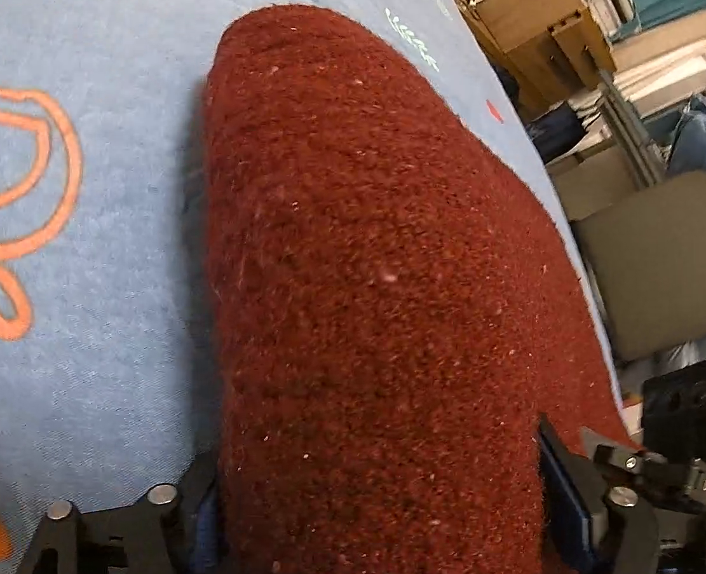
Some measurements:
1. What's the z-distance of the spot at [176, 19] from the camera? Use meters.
0.19
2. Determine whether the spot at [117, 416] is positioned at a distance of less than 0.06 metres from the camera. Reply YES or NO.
NO
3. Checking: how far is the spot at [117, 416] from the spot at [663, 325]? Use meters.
1.03
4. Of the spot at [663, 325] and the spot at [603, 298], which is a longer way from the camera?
spot at [603, 298]
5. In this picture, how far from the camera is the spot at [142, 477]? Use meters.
0.11
